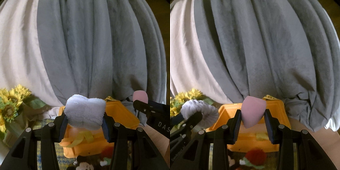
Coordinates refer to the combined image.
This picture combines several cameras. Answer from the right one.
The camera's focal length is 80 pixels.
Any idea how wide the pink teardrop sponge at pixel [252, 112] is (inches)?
1.3 in.
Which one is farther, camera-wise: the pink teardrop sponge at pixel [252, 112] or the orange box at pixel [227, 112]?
The orange box.
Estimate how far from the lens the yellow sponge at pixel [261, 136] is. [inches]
7.4 in.
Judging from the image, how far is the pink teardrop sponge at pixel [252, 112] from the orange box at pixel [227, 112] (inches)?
13.0 in.
